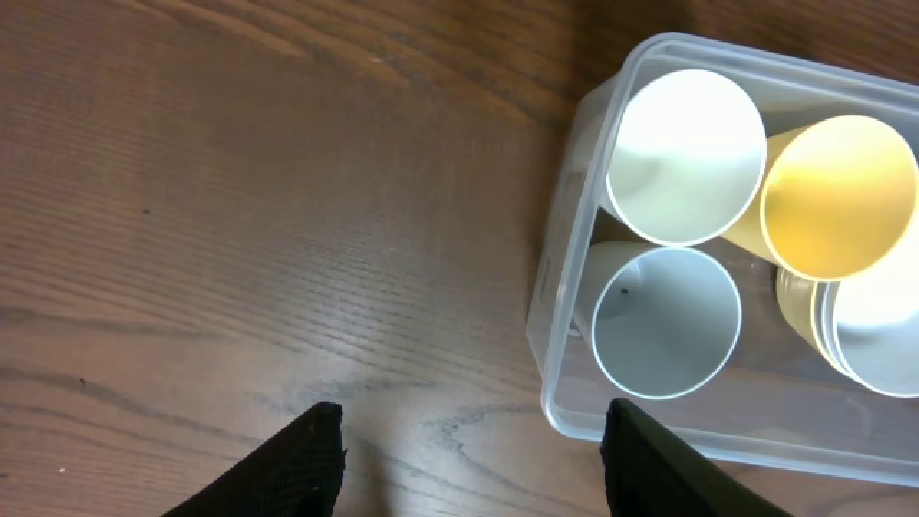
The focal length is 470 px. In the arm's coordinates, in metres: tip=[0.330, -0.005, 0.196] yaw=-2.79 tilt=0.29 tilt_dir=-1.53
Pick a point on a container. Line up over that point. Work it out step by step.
Container: pixel (780, 414)
Going straight down, the gripper lands at: (431, 252)
Error right in the picture ≈ 0.259 m
Error up in the picture ≈ -0.123 m
Picture right, in the arm's axes = (cos(yaw), sin(yaw)) = (cos(-2.79), sin(-2.79)) = (-0.939, -0.344)
Picture up, in the arm's axes = (-sin(yaw), cos(yaw)) = (0.344, -0.939)
Move = error right × picture right + error up × picture up = 0.259 × (-0.939, -0.344) + (-0.123) × (0.344, -0.939) = (-0.286, 0.026) m
Goal = tip + move = (0.330, -0.005) + (-0.286, 0.026) = (0.044, 0.021) m
Length of the move = √((-0.286)² + 0.026²) = 0.287 m
Already lined up (within 0.02 m)? 0.287 ≥ 0.02, so no
